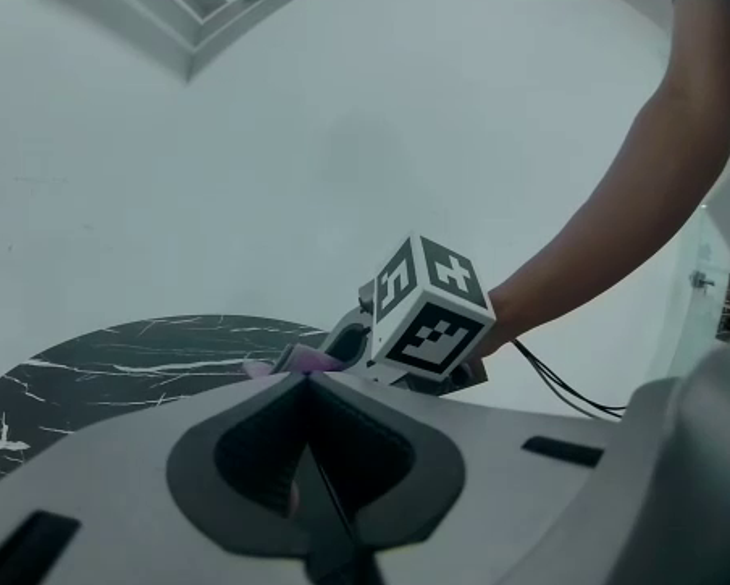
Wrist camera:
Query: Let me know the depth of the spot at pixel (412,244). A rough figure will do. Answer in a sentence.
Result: In this image, the depth of the spot at pixel (412,244) is roughly 18 centimetres.
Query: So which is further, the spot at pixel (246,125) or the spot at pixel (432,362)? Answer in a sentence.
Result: Between the spot at pixel (246,125) and the spot at pixel (432,362), the object deeper in the scene is the spot at pixel (246,125).
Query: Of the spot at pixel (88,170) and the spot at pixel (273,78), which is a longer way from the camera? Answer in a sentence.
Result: Of the spot at pixel (88,170) and the spot at pixel (273,78), the camera is farther from the spot at pixel (273,78).
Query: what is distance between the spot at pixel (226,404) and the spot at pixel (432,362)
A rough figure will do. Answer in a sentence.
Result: In the real scene, the spot at pixel (226,404) and the spot at pixel (432,362) are separated by 14 centimetres, point to point.
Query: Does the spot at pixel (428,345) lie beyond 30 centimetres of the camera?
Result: no
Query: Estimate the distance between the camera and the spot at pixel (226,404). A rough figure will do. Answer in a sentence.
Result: The camera is separated from the spot at pixel (226,404) by 7 centimetres.
